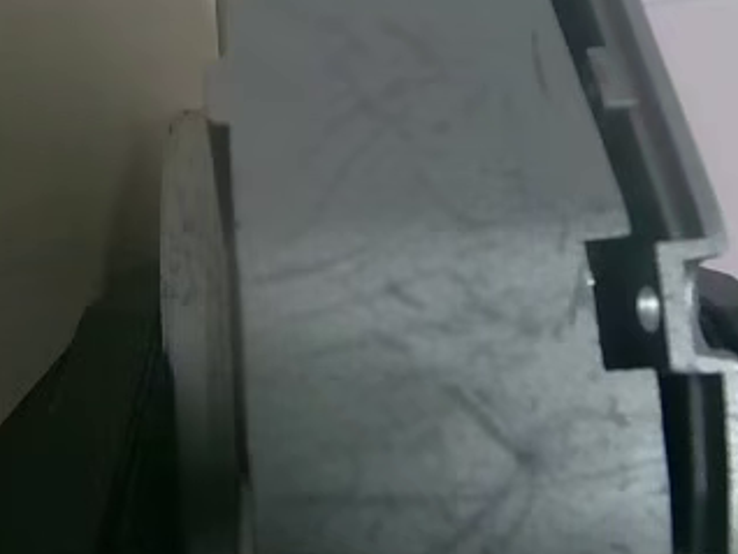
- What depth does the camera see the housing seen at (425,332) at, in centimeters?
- ~6.3cm
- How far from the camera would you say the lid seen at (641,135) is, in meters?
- ~0.070m
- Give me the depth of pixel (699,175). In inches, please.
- ~2.7in
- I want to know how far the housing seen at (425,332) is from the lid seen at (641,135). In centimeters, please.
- ~2.4cm
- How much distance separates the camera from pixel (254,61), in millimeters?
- ~72mm
